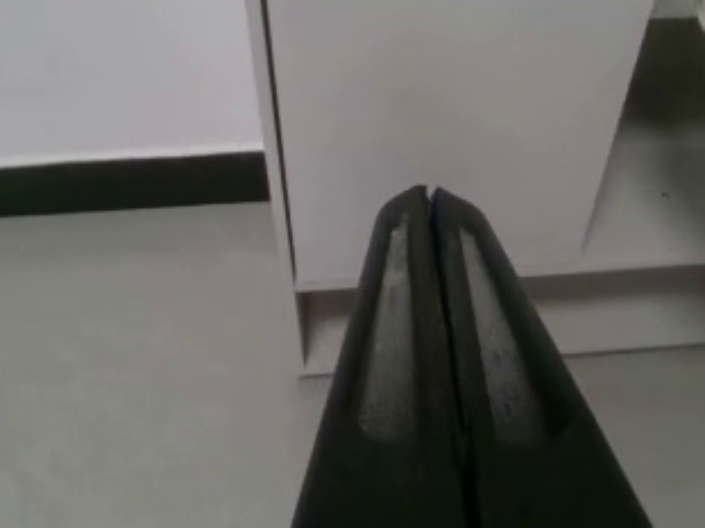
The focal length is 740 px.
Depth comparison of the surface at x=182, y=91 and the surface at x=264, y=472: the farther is the surface at x=182, y=91.
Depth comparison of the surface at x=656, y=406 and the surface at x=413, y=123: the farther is the surface at x=656, y=406.
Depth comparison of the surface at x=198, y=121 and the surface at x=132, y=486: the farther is the surface at x=198, y=121.
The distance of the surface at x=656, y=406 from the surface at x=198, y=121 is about 482 millimeters.
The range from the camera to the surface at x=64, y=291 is 682 millimeters.
